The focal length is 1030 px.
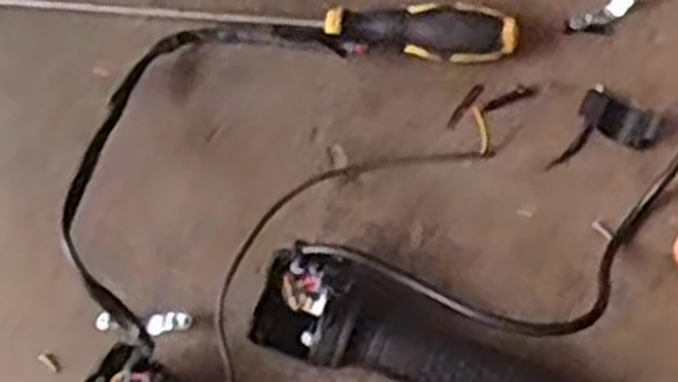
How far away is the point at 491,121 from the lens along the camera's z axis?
605 mm

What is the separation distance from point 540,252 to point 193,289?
0.201 meters

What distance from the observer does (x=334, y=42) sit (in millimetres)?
597

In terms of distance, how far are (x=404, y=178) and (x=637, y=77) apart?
6.00 inches

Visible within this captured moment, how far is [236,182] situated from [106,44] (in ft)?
0.383

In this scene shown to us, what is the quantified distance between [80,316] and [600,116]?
1.048 feet

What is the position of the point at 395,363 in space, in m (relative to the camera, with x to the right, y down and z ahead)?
(0.029, 0.090, 0.536)

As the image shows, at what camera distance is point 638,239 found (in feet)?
1.887

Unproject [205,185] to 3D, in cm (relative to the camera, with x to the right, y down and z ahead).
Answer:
(-7.9, -0.3, 62.0)

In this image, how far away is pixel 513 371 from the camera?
1.776 ft

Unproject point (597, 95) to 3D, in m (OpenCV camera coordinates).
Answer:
(0.152, -0.056, 0.599)

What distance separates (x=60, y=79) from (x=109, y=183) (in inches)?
2.80

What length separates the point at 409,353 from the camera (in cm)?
53.6

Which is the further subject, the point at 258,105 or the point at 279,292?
the point at 258,105

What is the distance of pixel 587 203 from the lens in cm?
58.7

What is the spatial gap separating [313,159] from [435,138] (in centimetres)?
7.3

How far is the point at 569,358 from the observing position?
0.560m

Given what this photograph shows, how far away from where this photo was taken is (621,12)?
2.013ft

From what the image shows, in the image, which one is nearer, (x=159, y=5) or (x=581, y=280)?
(x=581, y=280)

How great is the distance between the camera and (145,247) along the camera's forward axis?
61.5 cm

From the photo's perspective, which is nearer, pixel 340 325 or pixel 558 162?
pixel 340 325
